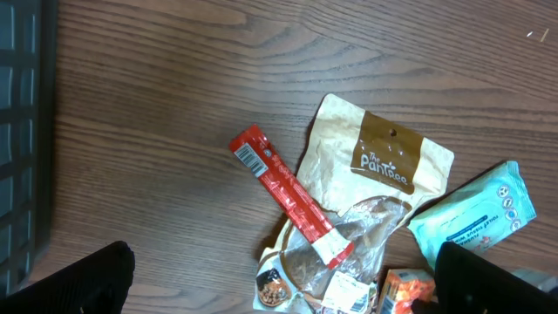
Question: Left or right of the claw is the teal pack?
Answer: right

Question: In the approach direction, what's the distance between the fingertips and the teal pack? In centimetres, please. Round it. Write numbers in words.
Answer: seventeen centimetres

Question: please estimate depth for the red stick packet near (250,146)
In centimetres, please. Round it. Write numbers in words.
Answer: twenty-six centimetres

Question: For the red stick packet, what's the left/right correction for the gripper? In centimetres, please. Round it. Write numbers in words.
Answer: left three centimetres

